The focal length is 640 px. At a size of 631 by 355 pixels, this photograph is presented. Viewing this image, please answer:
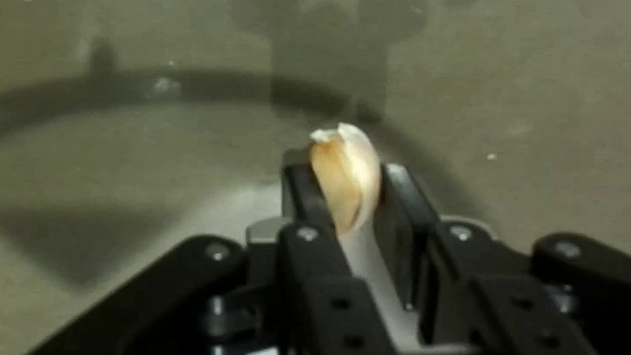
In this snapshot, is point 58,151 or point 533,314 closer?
point 533,314

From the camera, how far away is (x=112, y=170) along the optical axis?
0.639ft

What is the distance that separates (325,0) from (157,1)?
49 mm

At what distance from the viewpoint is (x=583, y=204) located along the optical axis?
21.2 cm

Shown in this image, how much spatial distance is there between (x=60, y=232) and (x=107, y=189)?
0.022 m

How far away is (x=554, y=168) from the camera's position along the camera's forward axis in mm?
207

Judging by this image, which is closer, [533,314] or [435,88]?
[533,314]

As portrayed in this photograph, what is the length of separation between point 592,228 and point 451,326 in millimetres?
113

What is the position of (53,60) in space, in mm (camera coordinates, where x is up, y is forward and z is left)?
(35, 182, 78)

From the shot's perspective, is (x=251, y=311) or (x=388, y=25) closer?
(x=251, y=311)

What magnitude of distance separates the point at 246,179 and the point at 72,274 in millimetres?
67

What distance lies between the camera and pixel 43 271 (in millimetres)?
204

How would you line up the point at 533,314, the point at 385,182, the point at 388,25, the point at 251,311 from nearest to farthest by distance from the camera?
1. the point at 533,314
2. the point at 251,311
3. the point at 385,182
4. the point at 388,25

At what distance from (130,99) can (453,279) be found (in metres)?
0.114

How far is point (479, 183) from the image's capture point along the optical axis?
0.207 metres

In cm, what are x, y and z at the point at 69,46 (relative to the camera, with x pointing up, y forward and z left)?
(3.9, 18.1, 7.3)

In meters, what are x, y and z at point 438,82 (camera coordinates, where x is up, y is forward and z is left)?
(0.029, 0.195, -0.036)

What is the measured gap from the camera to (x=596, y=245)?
12.9cm

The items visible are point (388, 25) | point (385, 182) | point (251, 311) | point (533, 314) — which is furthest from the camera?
point (388, 25)

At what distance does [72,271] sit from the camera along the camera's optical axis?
20.5cm

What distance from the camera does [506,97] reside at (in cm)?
19.9

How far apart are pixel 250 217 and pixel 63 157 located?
0.062 metres

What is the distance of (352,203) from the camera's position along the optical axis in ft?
0.535
